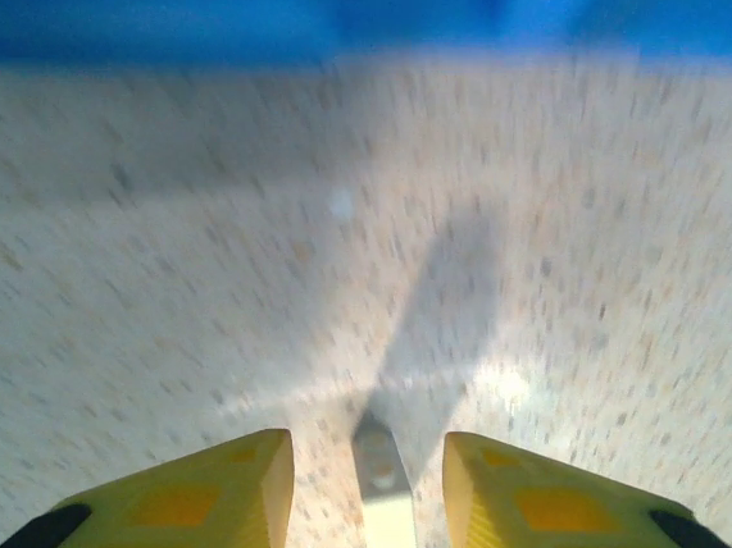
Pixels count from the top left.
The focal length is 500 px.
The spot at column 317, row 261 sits 0.157 m from the camera.
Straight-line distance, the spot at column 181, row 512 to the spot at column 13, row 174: 0.115 m.
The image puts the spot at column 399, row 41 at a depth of 0.090 m.
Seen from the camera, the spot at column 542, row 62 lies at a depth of 0.150 m.
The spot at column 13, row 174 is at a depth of 0.136 m.
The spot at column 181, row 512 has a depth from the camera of 0.071 m.
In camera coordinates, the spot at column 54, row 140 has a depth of 0.135 m.
